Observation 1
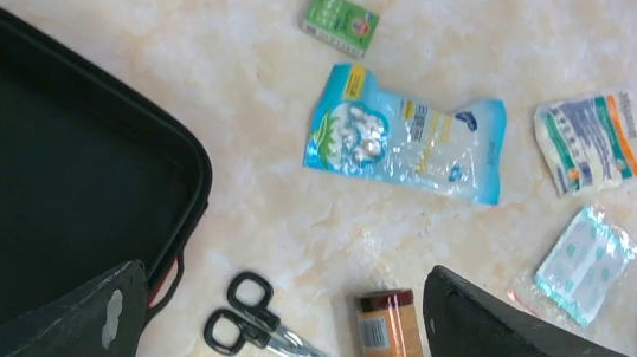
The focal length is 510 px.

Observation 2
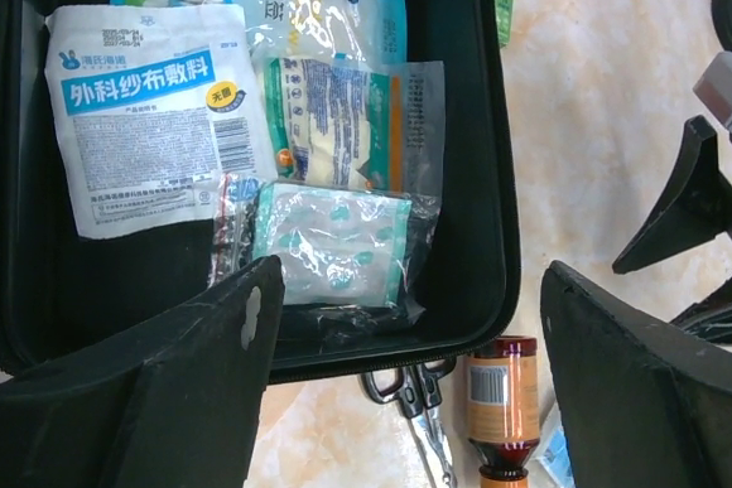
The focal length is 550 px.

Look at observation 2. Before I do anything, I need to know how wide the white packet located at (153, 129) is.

To fit around the white packet located at (153, 129), the fingers should spread 9.6 centimeters.

